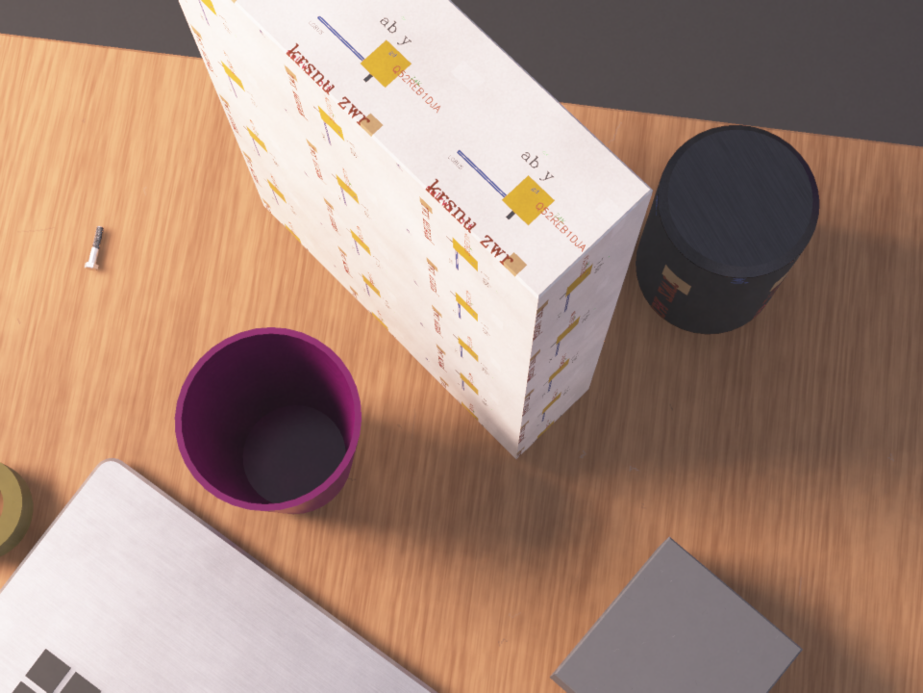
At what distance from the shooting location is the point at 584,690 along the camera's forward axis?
27.20 inches

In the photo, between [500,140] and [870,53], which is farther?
[870,53]

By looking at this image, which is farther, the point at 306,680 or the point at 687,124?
the point at 687,124

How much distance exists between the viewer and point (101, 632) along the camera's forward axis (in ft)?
2.43

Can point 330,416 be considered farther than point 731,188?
Yes

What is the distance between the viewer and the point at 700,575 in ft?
2.31

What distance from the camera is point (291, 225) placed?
779mm

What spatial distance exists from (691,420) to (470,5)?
36.62 inches

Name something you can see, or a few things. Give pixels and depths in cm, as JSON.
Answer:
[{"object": "box", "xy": [677, 636], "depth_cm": 69.6}]

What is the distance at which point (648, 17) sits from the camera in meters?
1.60

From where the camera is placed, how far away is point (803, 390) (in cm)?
77.7

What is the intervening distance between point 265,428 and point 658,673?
0.763ft

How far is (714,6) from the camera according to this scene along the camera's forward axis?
160.3 centimetres

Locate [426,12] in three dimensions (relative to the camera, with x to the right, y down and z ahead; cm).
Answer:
(-1.2, -11.2, 50.4)

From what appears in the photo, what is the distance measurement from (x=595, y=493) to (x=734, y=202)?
17.0 centimetres

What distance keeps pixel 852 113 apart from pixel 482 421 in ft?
3.09

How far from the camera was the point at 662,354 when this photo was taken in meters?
0.78

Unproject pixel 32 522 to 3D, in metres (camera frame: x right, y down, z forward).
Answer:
(-0.218, 0.089, 0.766)
